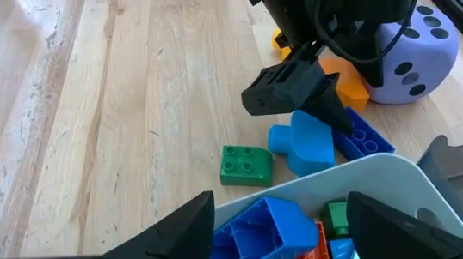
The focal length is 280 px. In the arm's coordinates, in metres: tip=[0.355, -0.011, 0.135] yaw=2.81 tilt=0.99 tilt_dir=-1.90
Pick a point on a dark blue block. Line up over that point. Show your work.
Dark blue block: at (363, 137)
Spot straight below the gripper: (274, 250)
Error right in the picture ≈ 0.092 m
Error up in the picture ≈ 0.122 m
Picture right, in the arm's axes = (cos(yaw), sin(yaw)) = (cos(2.81), sin(2.81)) = (-0.946, 0.326)
Picture up, in the arm's axes = (-sin(yaw), cos(yaw)) = (-0.326, -0.946)
Move = error right × picture right + error up × picture up = 0.092 × (-0.946, 0.326) + 0.122 × (-0.326, -0.946) = (-0.127, -0.085) m
New position = tip + move = (0.355, -0.011) + (-0.127, -0.085) = (0.228, -0.096) m
Distance to move = √((-0.127)² + (-0.085)²) = 0.153 m
Already lined up (within 0.02 m)? 0.153 ≥ 0.02, so no
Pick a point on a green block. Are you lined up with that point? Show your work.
Green block: at (336, 217)
Spot straight below the gripper: (274, 250)
Error right in the picture ≈ 0.051 m
Error up in the picture ≈ 0.037 m
Picture right, in the arm's axes = (cos(yaw), sin(yaw)) = (cos(2.81), sin(2.81)) = (-0.946, 0.326)
Picture up, in the arm's axes = (-sin(yaw), cos(yaw)) = (-0.326, -0.946)
Move = error right × picture right + error up × picture up = 0.051 × (-0.946, 0.326) + 0.037 × (-0.326, -0.946) = (-0.060, -0.018) m
New position = tip + move = (0.355, -0.011) + (-0.060, -0.018) = (0.295, -0.029) m
Distance to move = √((-0.060)² + (-0.018)²) = 0.063 m
Lined up (within 0.02 m)? 0.063 ≥ 0.02, so no
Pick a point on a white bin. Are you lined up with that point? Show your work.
White bin: at (392, 185)
Spot straight below the gripper: (274, 250)
Error right in the picture ≈ 0.088 m
Error up in the picture ≈ 0.051 m
Picture right, in the arm's axes = (cos(yaw), sin(yaw)) = (cos(2.81), sin(2.81)) = (-0.946, 0.326)
Picture up, in the arm's axes = (-sin(yaw), cos(yaw)) = (-0.326, -0.946)
Move = error right × picture right + error up × picture up = 0.088 × (-0.946, 0.326) + 0.051 × (-0.326, -0.946) = (-0.100, -0.020) m
New position = tip + move = (0.355, -0.011) + (-0.100, -0.020) = (0.255, -0.031) m
Distance to move = √((-0.100)² + (-0.020)²) = 0.102 m
Lined up (within 0.02 m)? 0.102 ≥ 0.02, so no
